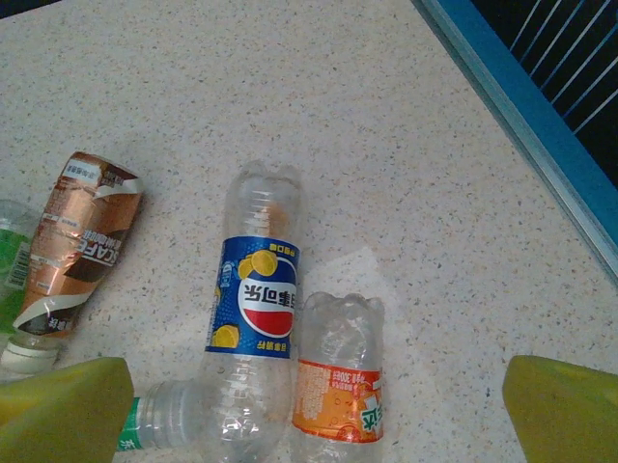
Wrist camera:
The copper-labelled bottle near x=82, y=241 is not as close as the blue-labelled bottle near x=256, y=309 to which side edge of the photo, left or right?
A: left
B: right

B

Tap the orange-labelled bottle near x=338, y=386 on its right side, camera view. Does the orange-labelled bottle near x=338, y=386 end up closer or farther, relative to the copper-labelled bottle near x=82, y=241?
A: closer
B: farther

A

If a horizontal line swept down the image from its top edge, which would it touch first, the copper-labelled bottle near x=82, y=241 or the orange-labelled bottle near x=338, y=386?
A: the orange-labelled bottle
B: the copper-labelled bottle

B

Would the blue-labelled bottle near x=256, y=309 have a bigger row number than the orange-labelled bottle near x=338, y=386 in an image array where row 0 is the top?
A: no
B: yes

A

